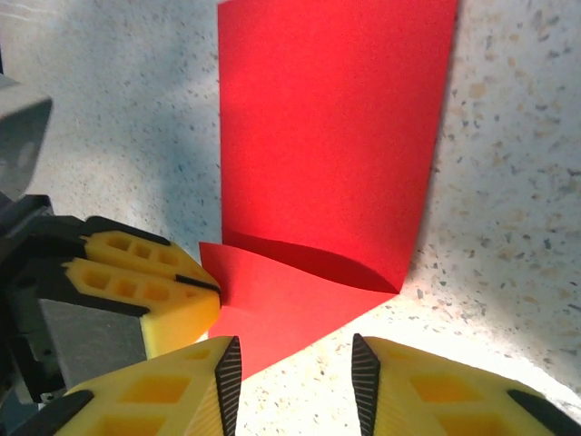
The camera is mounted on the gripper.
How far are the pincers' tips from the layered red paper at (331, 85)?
0.093 metres
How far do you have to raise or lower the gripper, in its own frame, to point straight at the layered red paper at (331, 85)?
up by 0.059 metres
